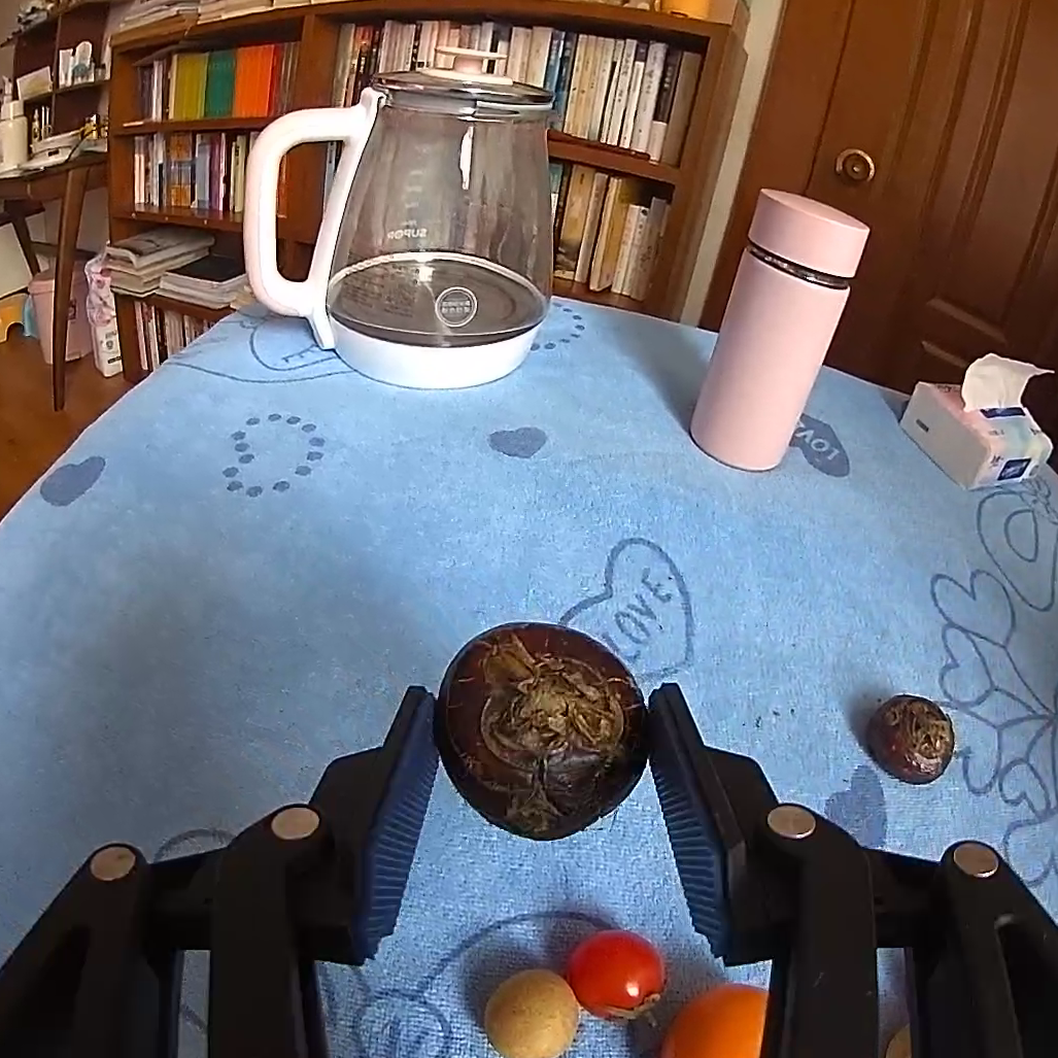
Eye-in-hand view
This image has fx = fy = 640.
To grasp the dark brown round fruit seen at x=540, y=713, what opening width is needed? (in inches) The width across the dark brown round fruit seen at x=540, y=713 works out to 1.5in.
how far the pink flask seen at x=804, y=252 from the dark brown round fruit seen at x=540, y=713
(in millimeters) distance from the pink flask seen at x=804, y=252 to the dark brown round fruit seen at x=540, y=713 is roughly 282mm
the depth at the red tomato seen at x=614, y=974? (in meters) The red tomato seen at x=614, y=974 has a depth from the camera of 0.138m.
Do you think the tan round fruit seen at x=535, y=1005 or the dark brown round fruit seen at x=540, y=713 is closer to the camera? Of the tan round fruit seen at x=535, y=1005 and the dark brown round fruit seen at x=540, y=713, the shallower in depth is the dark brown round fruit.
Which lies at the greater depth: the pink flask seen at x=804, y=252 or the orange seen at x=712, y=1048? In terms of distance to the camera, between the pink flask seen at x=804, y=252 and the orange seen at x=712, y=1048 the larger belongs to the pink flask.
